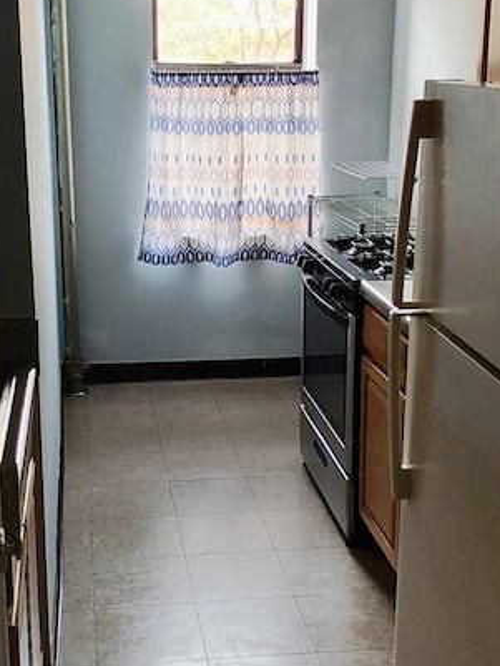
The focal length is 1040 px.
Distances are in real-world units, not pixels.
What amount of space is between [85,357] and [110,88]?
1285 mm

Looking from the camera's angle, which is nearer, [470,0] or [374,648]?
[374,648]

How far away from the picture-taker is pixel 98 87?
15.2ft

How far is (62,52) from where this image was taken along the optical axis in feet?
14.7

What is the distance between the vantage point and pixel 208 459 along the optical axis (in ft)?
13.7

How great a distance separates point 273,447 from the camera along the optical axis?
430 centimetres

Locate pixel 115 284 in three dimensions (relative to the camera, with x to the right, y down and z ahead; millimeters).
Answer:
(-645, -231, 4919)

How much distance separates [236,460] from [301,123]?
164 centimetres

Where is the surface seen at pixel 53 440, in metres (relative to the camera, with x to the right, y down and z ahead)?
(-0.61, 0.33, 3.18)

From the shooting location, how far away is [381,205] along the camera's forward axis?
443 cm

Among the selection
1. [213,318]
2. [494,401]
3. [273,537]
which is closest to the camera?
[494,401]

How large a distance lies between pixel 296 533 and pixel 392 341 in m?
1.45

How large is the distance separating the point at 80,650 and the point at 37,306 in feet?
3.22

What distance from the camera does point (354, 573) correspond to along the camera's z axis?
131 inches

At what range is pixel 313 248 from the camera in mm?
3813

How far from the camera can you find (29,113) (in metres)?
2.44

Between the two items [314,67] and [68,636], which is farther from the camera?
[314,67]

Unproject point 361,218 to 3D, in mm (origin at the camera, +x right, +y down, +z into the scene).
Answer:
(465, -483, 4397)

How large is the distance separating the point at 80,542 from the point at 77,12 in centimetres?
240

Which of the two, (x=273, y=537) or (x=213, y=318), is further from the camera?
(x=213, y=318)

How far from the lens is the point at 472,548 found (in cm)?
201

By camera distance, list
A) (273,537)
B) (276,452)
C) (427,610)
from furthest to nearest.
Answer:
(276,452), (273,537), (427,610)

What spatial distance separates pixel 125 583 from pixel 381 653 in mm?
814
